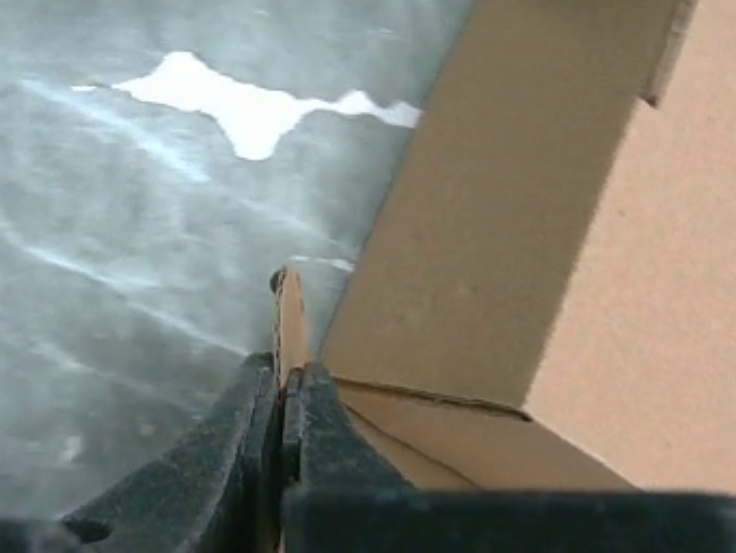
i need the depth for the point at (87, 247)
(A) 26.8 cm
(B) 5.4 cm
(C) 9.2 cm
(D) 15.7 cm
Answer: (D) 15.7 cm
Is distance camera to the point at (447, 448) smaller than 10 cm?
(A) Yes
(B) No
Answer: (B) No
If I'm looking through this camera, how far away is the point at (665, 292)?
(A) 31.1 cm
(B) 8.1 cm
(C) 60.8 cm
(D) 15.9 cm
Answer: (D) 15.9 cm
Need depth of the point at (460, 262) from the camera.
(A) 16.8 cm
(B) 29.1 cm
Answer: (A) 16.8 cm
Along the viewing direction, how far away is the point at (240, 333)?
(A) 32.1 cm
(B) 5.4 cm
(C) 17.7 cm
(D) 9.7 cm
Answer: (C) 17.7 cm
how far away is the point at (465, 530) from the camera in this shot
(A) 3.4 cm
(B) 5.7 cm
Answer: (A) 3.4 cm
How far is the point at (495, 55) from where the picture was taken?
(A) 11.2 cm
(B) 59.9 cm
(C) 34.2 cm
(D) 19.5 cm
Answer: (D) 19.5 cm
Taking depth into account, what's the distance between the point at (460, 262) and the point at (465, 530)?
(A) 7.3 cm
(B) 13.6 cm
Answer: (B) 13.6 cm
